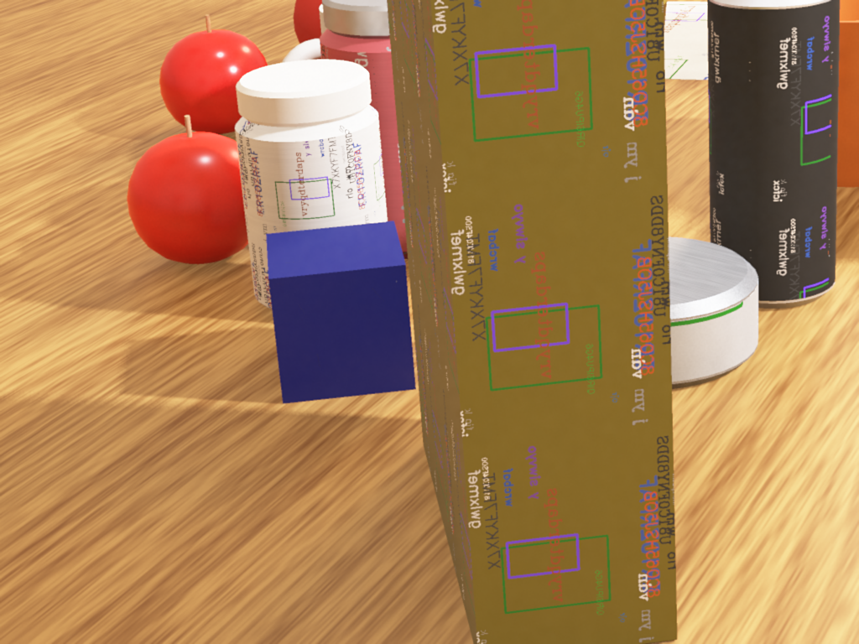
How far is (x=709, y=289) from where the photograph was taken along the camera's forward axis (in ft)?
2.23

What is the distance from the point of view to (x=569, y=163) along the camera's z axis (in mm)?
462

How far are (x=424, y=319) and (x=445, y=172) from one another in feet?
0.41

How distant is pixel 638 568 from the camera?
51.0 cm

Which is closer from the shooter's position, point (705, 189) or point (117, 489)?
point (117, 489)

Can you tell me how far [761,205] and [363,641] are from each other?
11.35 inches

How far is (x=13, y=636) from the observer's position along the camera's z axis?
0.55 meters

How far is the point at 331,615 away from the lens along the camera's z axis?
548 millimetres

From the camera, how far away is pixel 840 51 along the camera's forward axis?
33.90 inches

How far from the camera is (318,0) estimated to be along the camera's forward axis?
114.3 centimetres

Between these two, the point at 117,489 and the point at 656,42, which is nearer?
the point at 656,42

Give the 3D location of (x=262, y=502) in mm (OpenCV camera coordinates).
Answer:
(-58, 63, 620)

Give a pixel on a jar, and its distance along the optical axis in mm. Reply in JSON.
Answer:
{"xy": [306, 153], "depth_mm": 738}

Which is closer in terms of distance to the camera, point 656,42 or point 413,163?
point 656,42

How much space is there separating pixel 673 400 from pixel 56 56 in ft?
2.42

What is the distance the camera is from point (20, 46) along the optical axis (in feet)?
4.32

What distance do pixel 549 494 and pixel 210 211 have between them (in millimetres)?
360

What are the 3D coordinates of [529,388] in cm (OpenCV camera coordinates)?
(2.7, 1.8, 48.4)
